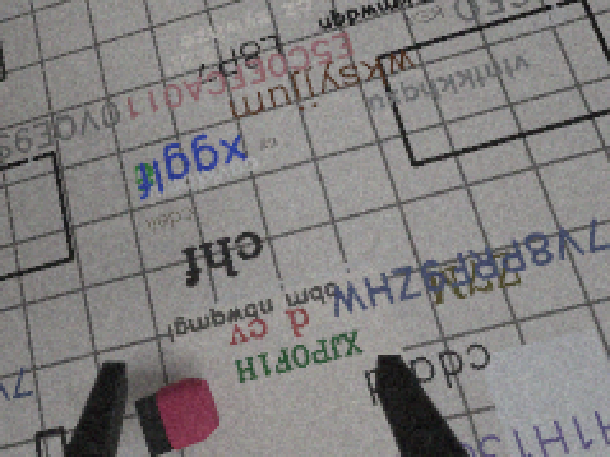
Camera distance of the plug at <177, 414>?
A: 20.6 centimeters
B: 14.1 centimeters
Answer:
A
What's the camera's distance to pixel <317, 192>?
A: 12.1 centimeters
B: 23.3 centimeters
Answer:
B
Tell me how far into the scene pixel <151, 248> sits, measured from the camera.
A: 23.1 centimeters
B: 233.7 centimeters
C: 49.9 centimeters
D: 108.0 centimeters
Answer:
A
